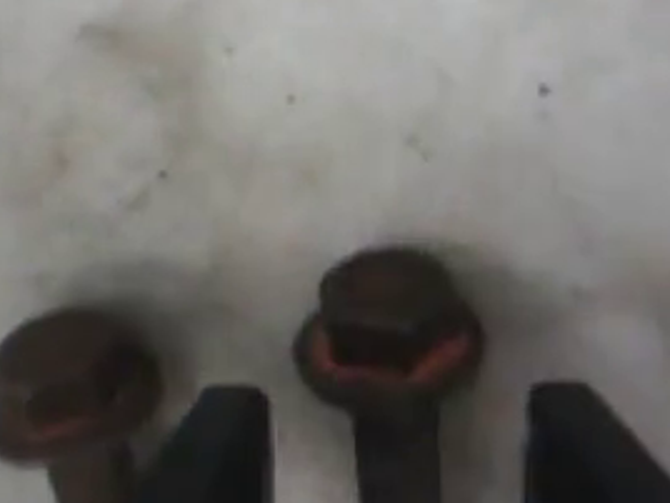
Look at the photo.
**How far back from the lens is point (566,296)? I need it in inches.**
Estimated at 5.5 inches.

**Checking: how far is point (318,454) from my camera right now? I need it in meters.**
It's 0.156 meters away.

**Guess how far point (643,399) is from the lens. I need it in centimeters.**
That's 14.4 centimeters.

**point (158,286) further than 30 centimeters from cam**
No.

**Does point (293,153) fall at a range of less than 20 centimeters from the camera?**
Yes.

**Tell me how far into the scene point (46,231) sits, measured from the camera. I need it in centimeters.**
Estimated at 14.8 centimeters.

